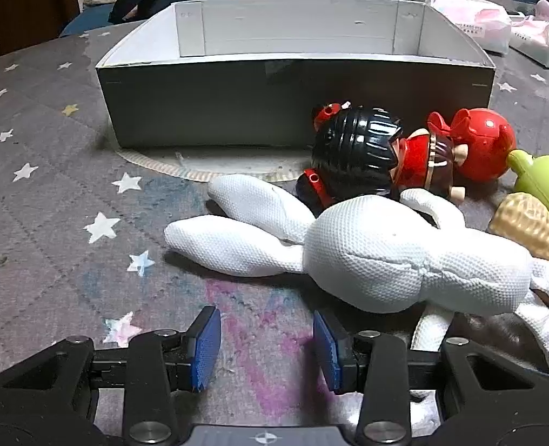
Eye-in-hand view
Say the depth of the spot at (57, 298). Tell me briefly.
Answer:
Roughly 196 mm from the viewpoint.
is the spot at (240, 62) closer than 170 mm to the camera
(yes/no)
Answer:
no
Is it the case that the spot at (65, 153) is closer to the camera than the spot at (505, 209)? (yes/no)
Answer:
no
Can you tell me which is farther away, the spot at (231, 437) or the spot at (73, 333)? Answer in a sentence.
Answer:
The spot at (73, 333) is more distant.
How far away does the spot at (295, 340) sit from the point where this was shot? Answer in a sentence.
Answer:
The spot at (295, 340) sits about 178 mm away.
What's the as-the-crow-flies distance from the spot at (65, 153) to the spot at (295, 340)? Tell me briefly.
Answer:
Close to 249 mm.
